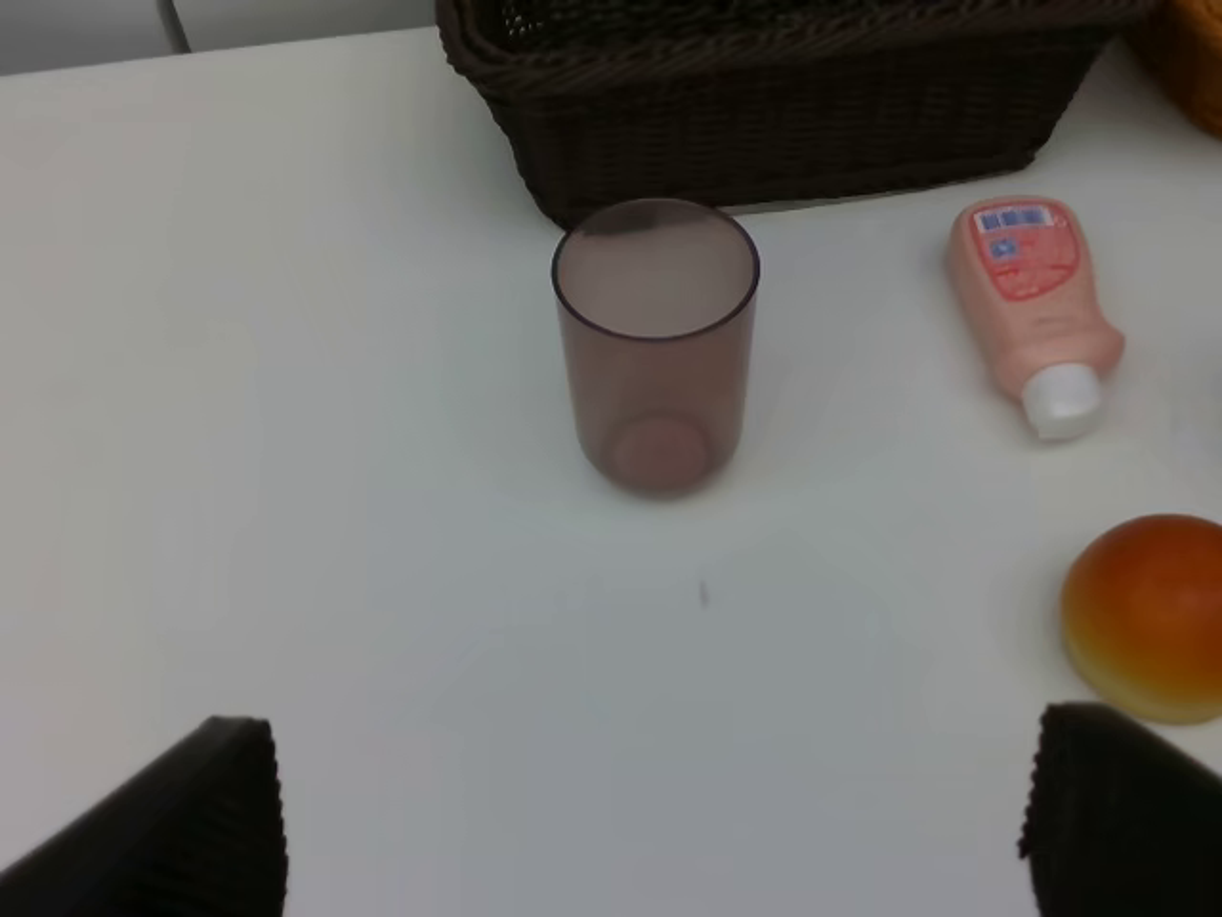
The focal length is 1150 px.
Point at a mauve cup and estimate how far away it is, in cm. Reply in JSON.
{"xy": [657, 344], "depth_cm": 35.7}
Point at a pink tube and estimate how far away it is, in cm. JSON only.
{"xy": [1028, 310], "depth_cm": 44.3}
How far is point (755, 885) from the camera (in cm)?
34.8
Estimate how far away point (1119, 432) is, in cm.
44.7
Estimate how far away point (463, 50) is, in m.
0.438
